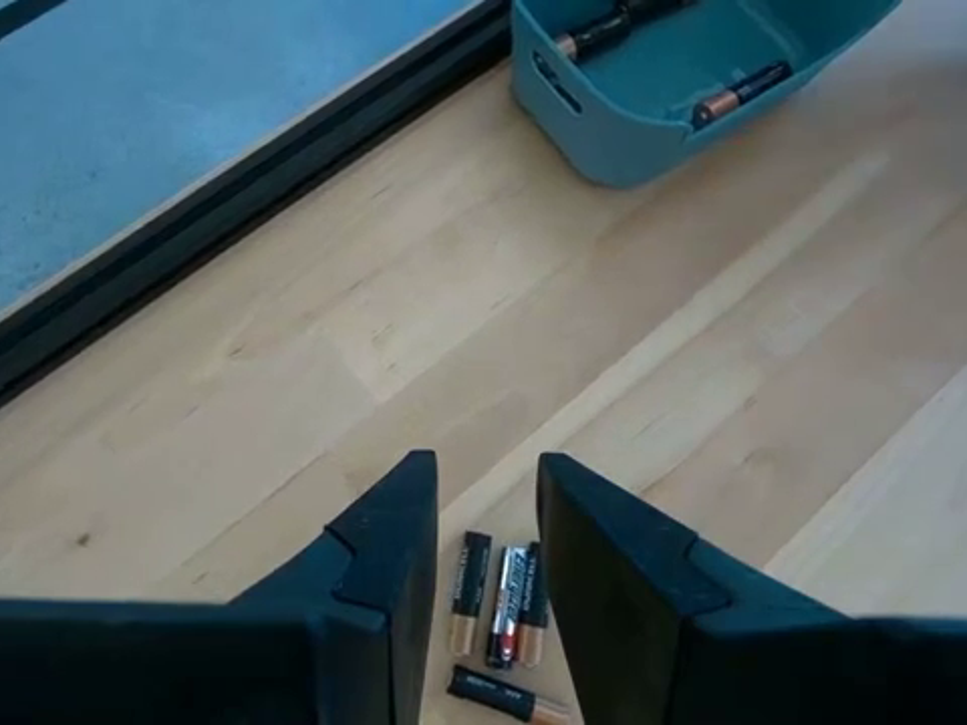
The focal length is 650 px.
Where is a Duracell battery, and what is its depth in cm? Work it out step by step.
Location: (476, 550)
Edge pixels: (457, 655), (478, 532)
Apparent size = √((478 − 457)² + (655 − 532)²) = 125 px
Physical size ≈ 4.3 cm
Distance from the camera = focal length × physical size / apparent size = 650 × 4.3 / 125 = 22.4 cm
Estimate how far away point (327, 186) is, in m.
0.29
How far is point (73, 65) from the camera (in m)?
1.33
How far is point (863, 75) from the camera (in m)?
0.32
